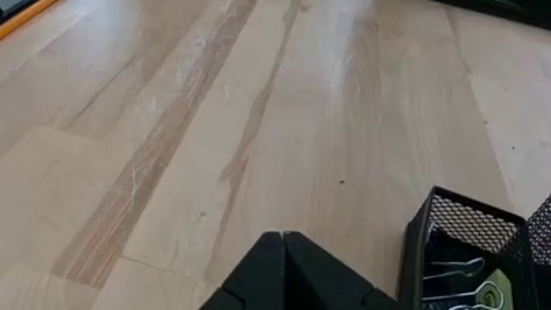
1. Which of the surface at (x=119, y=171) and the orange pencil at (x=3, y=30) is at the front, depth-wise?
the surface at (x=119, y=171)
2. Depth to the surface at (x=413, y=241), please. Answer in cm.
about 25.2 cm
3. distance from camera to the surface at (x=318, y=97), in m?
about 0.379 m
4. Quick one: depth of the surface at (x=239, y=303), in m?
about 0.067 m
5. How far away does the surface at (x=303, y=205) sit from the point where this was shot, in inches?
about 10.9 in
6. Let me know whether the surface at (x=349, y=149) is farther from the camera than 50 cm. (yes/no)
no
